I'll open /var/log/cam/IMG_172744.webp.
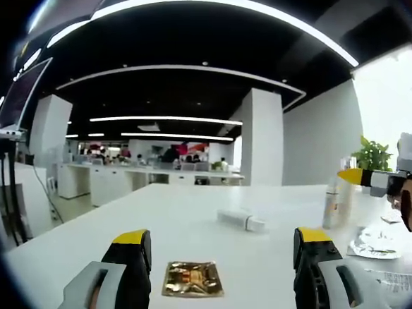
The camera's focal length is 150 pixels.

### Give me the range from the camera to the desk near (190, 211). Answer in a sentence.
It's about 0.43 m away.

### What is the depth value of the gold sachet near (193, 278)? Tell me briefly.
Estimated at 0.13 m.

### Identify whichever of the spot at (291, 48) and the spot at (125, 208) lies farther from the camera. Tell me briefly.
Looks like the spot at (291, 48).

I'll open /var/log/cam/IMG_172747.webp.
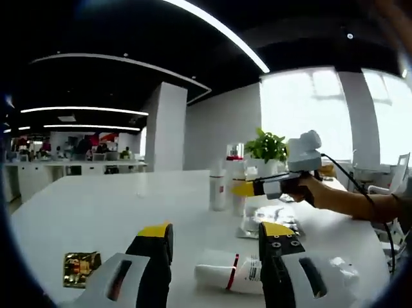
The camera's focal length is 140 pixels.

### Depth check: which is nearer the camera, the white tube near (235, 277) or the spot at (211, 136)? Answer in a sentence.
The white tube near (235, 277) is closer.

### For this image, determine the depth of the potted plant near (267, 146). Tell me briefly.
About 0.95 m from the camera.

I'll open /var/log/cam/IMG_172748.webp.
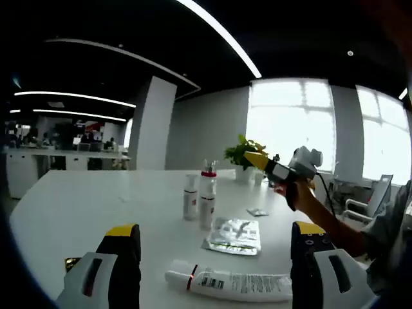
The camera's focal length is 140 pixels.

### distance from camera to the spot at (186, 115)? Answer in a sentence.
It's roughly 3.59 m from the lens.

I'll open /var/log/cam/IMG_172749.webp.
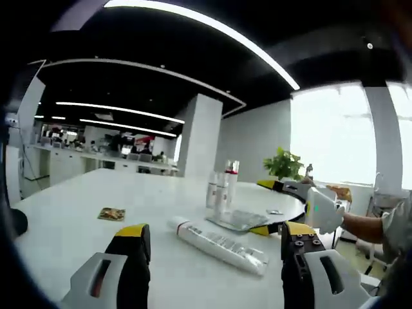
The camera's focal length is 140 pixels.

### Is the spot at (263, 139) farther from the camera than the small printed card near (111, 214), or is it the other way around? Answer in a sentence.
The spot at (263, 139) is farther.

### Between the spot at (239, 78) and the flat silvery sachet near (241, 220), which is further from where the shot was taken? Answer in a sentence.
My answer is the spot at (239, 78).

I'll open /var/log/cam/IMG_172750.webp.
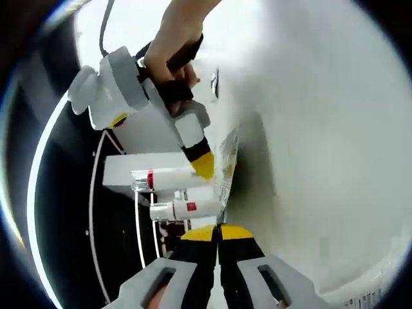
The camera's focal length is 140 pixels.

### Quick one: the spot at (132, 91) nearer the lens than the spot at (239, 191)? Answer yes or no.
Yes.

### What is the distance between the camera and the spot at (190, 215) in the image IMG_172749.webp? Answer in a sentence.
The depth is 0.35 m.

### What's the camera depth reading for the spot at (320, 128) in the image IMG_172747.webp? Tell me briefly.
Roughly 1.66 m from the viewpoint.

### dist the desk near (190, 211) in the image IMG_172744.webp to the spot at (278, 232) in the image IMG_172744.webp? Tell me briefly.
Best guess: 0.26 m.

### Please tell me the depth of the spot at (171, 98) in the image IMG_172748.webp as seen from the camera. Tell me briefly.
Close to 2.84 m.

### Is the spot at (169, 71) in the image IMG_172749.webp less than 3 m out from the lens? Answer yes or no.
Yes.

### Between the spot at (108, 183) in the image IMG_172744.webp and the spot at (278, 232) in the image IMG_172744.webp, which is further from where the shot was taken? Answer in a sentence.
The spot at (108, 183) in the image IMG_172744.webp is the more distant one.

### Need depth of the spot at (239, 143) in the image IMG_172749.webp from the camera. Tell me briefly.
3.58 m, roughly.

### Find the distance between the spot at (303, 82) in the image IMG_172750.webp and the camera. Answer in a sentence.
It's about 0.07 m away.

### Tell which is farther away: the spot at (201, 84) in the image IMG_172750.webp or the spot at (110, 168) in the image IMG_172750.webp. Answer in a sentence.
The spot at (110, 168) in the image IMG_172750.webp is the more distant one.

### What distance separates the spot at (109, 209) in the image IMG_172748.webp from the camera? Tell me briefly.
Estimated at 0.30 m.

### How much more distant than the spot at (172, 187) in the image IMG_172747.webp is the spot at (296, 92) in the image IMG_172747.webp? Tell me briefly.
Roughly 1.35 m.

